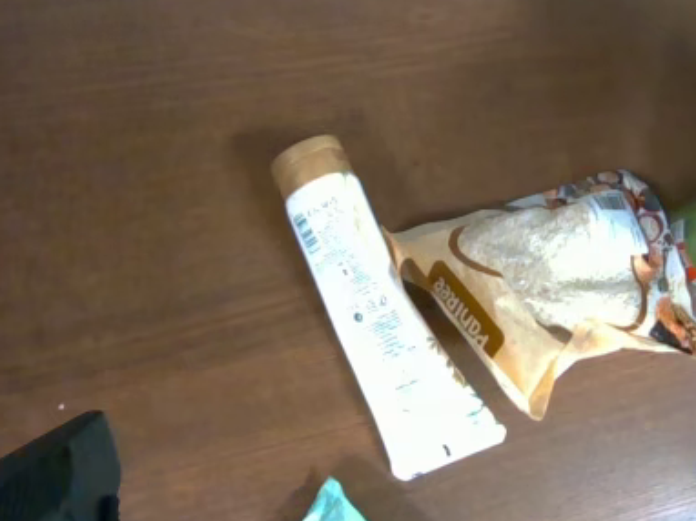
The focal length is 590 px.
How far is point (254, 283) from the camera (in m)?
0.385
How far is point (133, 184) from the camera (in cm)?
38.9
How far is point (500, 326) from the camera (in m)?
0.337
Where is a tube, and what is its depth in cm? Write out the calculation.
Position in the image: (438, 425)
Edges: (320, 136), (452, 462)
Apparent size = √((452 − 320)² + (462 − 136)²) = 352 px
Actual size ≈ 20.8 cm
Distance = focal length × actual size ÷ apparent size = 590 × 20.8 ÷ 352 = 34.9 cm
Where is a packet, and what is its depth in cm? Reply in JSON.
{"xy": [551, 274], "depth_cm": 38.5}
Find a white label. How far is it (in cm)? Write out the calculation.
Position in the image: (607, 203)
Edges: (602, 192), (634, 253)
Apparent size = √((634 − 602)² + (253 − 192)²) = 69 px
Actual size ≈ 4.7 cm
Distance = focal length × actual size ÷ apparent size = 590 × 4.7 ÷ 69 = 40.2 cm
